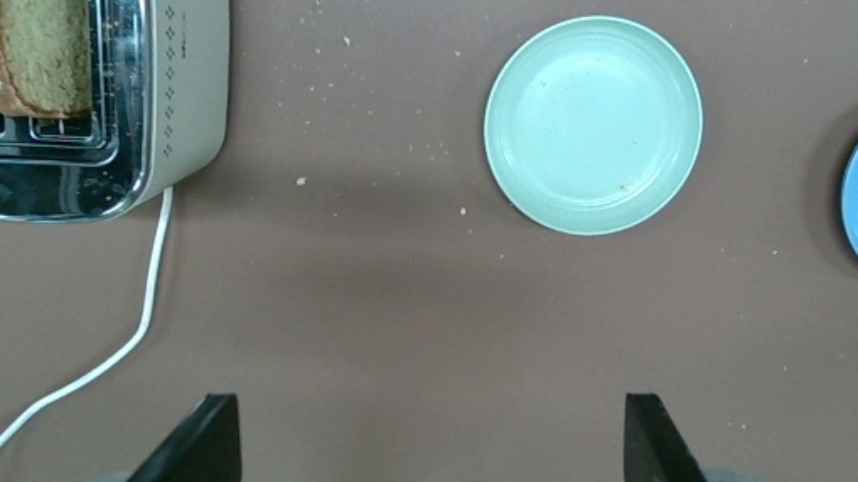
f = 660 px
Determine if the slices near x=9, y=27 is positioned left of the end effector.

Yes

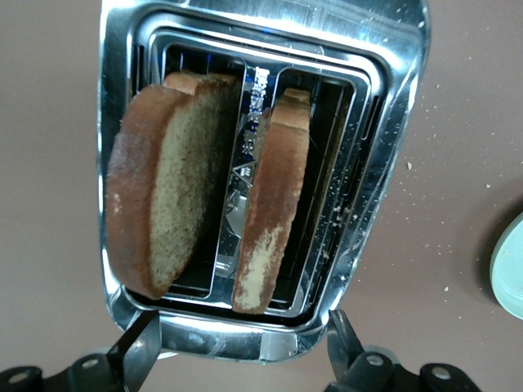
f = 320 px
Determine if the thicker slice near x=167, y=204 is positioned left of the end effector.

Yes

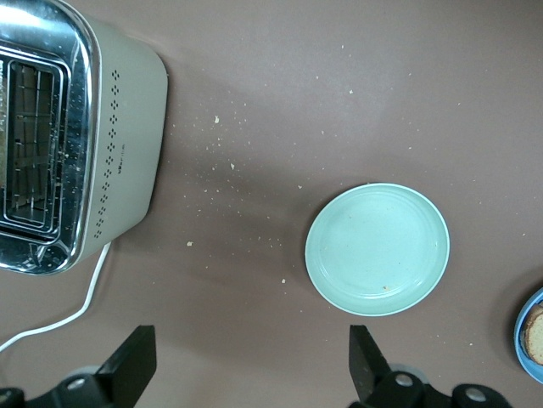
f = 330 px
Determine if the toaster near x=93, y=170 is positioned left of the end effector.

Yes

